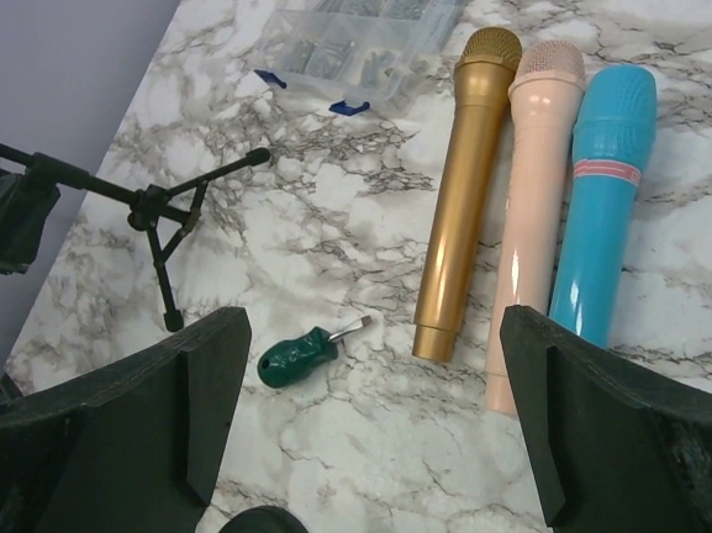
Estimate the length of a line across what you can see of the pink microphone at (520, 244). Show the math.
Actual span ≈ 22.8 cm
Opposite edges: (493, 408), (554, 40)
Span in pixels = √((554 − 493)² + (408 − 40)²) = 373 px
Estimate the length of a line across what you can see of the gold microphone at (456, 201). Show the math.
Actual span ≈ 23.0 cm
Opposite edges: (422, 357), (496, 27)
Span in pixels = √((496 − 422)² + (357 − 27)²) = 338 px
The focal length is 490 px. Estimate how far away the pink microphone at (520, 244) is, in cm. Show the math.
Distance from the camera = focal length × actual span ÷ span in pixels = 490 × 22.8 ÷ 373 = 30.0 cm
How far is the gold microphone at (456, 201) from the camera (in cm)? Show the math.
Distance from the camera = focal length × actual span ÷ span in pixels = 490 × 23.0 ÷ 338 = 33.3 cm
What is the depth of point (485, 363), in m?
0.28
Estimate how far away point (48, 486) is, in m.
0.06
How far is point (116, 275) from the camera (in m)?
0.57
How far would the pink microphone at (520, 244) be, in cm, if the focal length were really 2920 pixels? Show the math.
Distance from the camera = focal length × actual span ÷ span in pixels = 2920 × 22.8 ÷ 373 = 178.5 cm
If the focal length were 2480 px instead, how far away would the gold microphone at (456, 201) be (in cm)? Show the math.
Distance from the camera = focal length × actual span ÷ span in pixels = 2480 × 23.0 ÷ 338 = 168.8 cm
